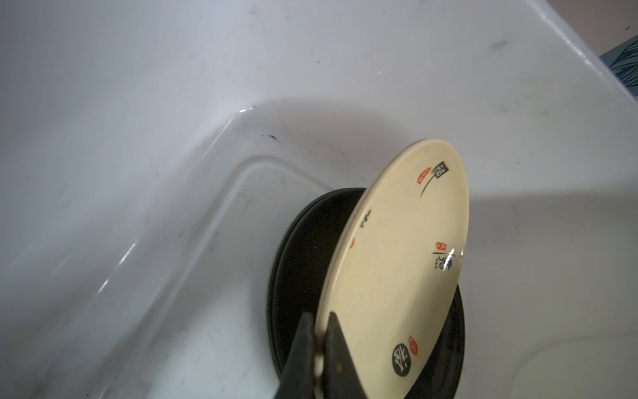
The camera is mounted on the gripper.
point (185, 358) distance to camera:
4.7 inches
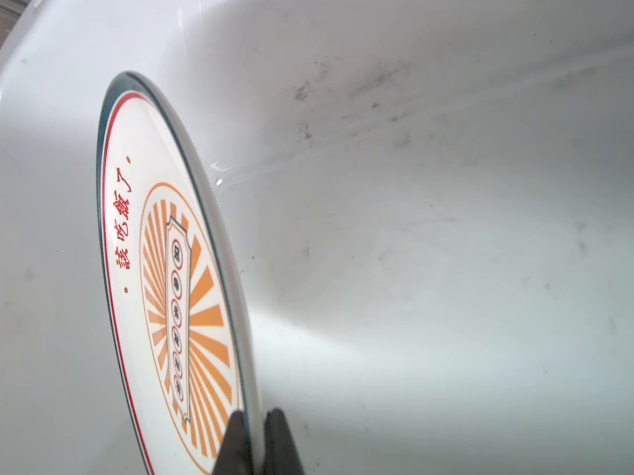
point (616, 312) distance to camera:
6.4 inches
